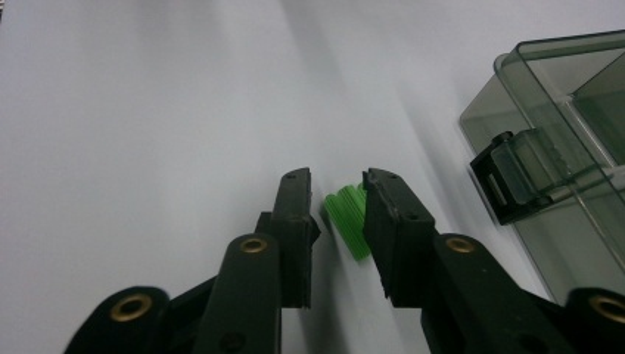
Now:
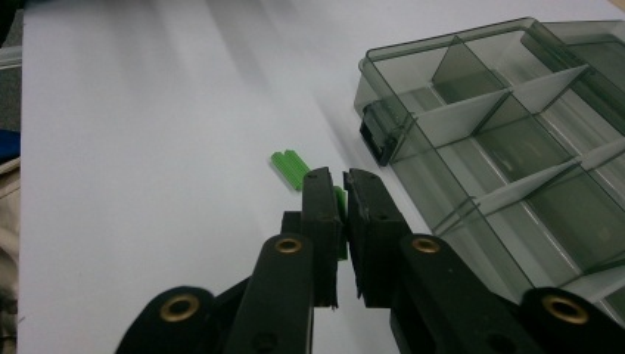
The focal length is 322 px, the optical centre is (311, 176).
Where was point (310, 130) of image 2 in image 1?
[395, 153]
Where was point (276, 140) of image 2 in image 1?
[346, 165]
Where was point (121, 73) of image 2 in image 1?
[141, 43]
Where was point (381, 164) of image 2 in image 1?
[499, 221]
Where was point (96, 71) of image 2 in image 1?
[109, 38]
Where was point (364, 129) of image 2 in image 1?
[483, 165]
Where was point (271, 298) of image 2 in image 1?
on the gripper
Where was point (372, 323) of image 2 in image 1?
out of view
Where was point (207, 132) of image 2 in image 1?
[249, 141]
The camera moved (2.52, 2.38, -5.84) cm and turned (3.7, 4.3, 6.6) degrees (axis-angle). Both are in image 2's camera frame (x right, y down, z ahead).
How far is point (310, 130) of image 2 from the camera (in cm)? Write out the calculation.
Same point in image 1: (395, 153)
Lens distortion: small
Without the rotation = (395, 153) rotated by (-3.7, -4.3, -6.6) degrees = (368, 166)
Disparity in x = 368 - 310 = 58 px
Pixels from centre = 368 - 311 = 57 px
Depth = (focal length × move right - pixels from centre × move ahead) / disparity = (322 × 2.52 - 57 × (-5.84)) / 58 = (811.44 - (-332.88)) / 58 = 1144.32 / 58 = 19.7 cm
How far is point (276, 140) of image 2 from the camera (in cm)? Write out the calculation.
Same point in image 1: (346, 165)
Lens distortion: small
Without the rotation = (346, 165) rotated by (-3.7, -4.3, -6.6) degrees = (321, 183)
Disparity in x = 321 - 276 = 45 px
Pixels from centre = 321 - 311 = 10 px
Depth = (focal length × move right - pixels from centre × move ahead) / disparity = (322 × 2.52 - 10 × (-5.84)) / 45 = (811.44 - (-58.4)) / 45 = 869.84 / 45 = 19.3 cm
